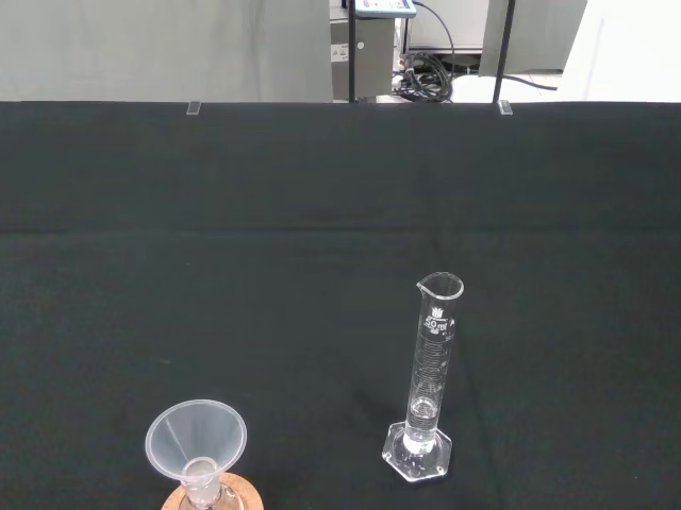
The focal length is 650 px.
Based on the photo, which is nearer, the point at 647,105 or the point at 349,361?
the point at 349,361

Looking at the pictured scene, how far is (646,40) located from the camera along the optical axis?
1.39m

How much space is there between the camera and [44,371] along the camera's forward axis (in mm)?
620

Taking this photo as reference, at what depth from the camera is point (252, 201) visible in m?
0.83

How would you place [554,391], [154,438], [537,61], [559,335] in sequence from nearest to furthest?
[154,438], [554,391], [559,335], [537,61]

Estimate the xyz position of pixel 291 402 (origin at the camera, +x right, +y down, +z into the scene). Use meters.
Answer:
(-0.048, 0.135, 0.599)

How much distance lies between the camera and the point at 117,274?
0.72 metres

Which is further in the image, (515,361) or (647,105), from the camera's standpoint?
(647,105)

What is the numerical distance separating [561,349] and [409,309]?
0.16m

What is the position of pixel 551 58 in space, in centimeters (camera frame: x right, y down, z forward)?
(72.1, -68.5, 226.8)

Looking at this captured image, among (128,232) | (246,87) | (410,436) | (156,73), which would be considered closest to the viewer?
(410,436)

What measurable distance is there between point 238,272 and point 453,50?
101.69 inches

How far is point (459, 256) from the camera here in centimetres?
76.1

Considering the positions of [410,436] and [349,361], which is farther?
[349,361]

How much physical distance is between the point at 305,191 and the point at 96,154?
0.996 ft

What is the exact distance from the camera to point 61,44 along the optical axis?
1.46m

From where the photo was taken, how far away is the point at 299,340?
65.5 cm

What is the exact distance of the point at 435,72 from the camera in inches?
118.63

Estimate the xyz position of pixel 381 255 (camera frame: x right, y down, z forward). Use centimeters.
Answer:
(4.5, -0.1, 75.9)

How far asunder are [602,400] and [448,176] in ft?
1.25

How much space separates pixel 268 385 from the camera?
613 mm

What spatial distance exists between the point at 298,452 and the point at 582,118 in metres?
0.72

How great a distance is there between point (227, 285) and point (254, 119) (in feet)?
1.21
